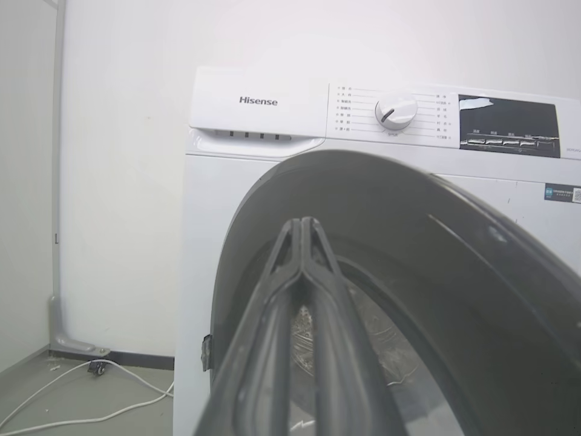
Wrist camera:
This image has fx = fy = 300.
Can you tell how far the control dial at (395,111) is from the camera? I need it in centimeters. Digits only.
40.1
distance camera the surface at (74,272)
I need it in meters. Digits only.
1.100
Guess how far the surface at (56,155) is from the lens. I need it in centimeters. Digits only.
104.2
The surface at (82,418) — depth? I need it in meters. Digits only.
0.870
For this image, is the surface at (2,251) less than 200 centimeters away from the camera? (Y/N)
Y
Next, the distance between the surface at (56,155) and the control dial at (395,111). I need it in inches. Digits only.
45.4
